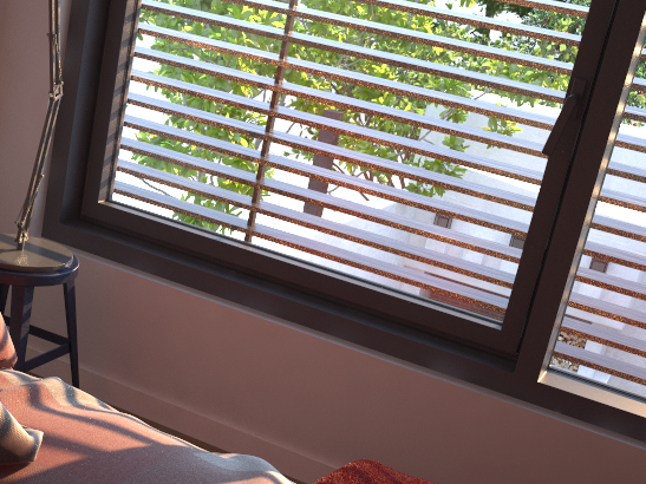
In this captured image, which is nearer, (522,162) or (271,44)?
(522,162)

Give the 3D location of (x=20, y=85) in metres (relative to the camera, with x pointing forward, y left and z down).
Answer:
(3.04, 0.89, -0.46)

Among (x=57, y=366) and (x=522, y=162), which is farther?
(x=57, y=366)

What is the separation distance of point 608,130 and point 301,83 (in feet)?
2.77

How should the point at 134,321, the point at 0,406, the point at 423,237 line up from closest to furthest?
the point at 0,406
the point at 423,237
the point at 134,321

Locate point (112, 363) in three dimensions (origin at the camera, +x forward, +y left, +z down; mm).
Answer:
(3068, 626, 360)

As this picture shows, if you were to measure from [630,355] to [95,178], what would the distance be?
1.61m

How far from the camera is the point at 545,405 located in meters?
2.64

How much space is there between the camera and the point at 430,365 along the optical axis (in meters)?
2.74

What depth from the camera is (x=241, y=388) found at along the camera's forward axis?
9.55 feet

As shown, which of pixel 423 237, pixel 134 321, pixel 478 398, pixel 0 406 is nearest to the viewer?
pixel 0 406

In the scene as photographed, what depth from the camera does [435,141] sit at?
2776 millimetres

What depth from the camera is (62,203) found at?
123 inches

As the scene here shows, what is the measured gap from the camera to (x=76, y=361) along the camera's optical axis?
2.86 m

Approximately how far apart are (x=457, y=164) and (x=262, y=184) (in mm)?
567

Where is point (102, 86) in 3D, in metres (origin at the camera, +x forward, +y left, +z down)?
(3.09, 0.66, -0.46)

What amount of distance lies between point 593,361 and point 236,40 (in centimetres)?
130

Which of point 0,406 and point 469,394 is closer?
point 0,406

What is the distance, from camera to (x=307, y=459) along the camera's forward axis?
2.85 m

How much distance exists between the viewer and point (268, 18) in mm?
2903

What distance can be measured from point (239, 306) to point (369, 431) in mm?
500

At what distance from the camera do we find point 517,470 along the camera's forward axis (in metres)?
2.64

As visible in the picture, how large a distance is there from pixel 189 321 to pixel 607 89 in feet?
4.16
